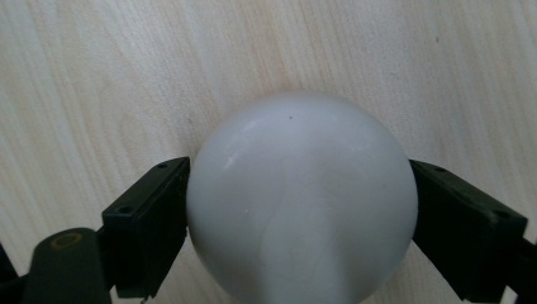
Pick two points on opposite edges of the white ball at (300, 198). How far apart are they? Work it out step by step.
True size ≈ 5.6 cm
Endpoints: (188, 198), (416, 198)
Size in the image = 416 - 188 = 228 px
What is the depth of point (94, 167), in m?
0.11
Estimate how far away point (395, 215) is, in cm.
6.5
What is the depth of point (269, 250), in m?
0.06
